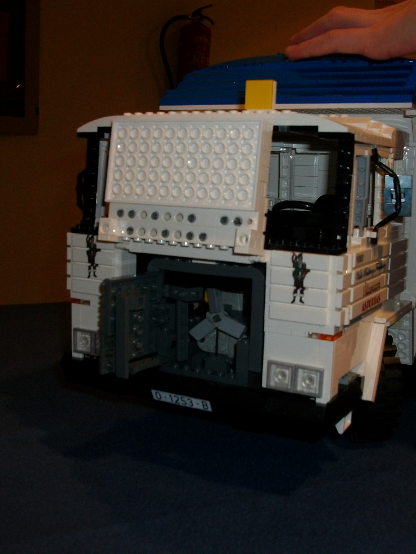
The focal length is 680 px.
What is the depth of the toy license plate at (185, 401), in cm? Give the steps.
Opposite edges: (151, 394), (211, 406)
Physical span: about 3.6 cm
Span in the image = sqrt((211 - 151)^2 + (406 - 394)^2) = 61 px
Depth = focal length * physical span / span in the image = 680 * 3.6 / 61 = 40.1 cm
